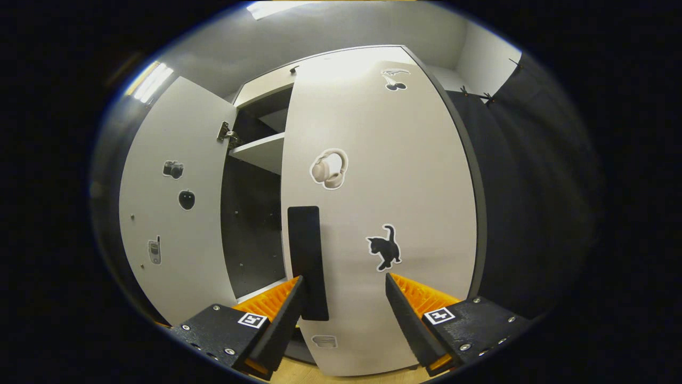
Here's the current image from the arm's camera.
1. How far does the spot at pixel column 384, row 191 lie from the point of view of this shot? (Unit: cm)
15.7 cm
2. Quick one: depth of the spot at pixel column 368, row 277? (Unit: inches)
5.6 in
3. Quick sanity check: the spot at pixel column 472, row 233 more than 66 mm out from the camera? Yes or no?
Yes
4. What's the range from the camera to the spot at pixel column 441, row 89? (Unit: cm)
16.8 cm
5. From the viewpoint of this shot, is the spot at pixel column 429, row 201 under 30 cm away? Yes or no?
Yes
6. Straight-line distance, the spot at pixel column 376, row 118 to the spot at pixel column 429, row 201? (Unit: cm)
11.8 cm
